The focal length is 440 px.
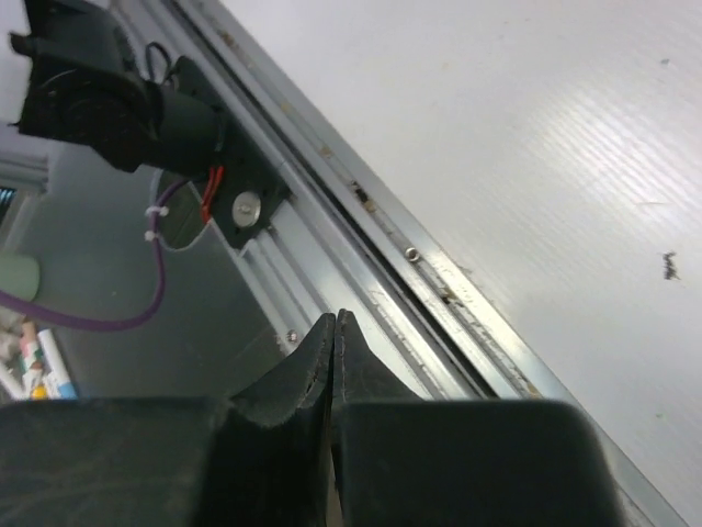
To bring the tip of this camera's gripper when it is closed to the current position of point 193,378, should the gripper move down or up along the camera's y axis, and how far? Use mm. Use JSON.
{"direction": "down", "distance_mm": 76}

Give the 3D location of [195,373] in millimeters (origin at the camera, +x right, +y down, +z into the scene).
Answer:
(-133, 91, 366)

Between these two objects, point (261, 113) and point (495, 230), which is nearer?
point (495, 230)

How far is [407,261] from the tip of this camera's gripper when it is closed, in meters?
0.120

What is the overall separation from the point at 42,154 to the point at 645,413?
70.4 cm

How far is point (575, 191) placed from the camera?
0.210 meters

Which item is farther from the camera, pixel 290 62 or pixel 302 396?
pixel 290 62

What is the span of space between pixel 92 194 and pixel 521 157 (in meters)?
0.477

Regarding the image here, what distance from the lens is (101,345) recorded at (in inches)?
18.18

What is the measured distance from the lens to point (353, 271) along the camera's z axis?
0.925ft

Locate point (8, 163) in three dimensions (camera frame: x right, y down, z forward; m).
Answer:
(-0.439, -0.132, 0.545)

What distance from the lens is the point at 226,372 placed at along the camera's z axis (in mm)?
344

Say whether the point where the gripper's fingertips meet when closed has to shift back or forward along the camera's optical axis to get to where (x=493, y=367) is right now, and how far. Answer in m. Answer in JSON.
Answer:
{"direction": "forward", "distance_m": 0.078}

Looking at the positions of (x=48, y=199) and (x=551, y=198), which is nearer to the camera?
(x=551, y=198)

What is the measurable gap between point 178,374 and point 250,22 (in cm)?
30.8

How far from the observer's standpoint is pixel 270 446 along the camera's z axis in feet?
0.145

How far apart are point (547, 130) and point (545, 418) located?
0.220m

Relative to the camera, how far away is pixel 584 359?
0.203 metres

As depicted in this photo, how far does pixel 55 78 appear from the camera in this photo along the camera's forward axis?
0.776 feet

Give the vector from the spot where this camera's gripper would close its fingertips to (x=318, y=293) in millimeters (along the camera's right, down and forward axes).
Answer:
(-18, -1, 148)

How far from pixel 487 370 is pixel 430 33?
7.91 inches

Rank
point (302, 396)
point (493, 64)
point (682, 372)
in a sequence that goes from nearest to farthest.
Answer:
1. point (302, 396)
2. point (682, 372)
3. point (493, 64)

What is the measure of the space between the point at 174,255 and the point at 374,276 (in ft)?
0.709

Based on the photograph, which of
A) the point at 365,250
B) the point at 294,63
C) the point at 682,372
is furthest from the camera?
the point at 294,63

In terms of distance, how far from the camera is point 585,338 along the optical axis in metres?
0.204

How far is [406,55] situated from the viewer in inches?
10.65

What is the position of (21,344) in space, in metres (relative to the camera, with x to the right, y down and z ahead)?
(-0.422, 0.099, 0.545)
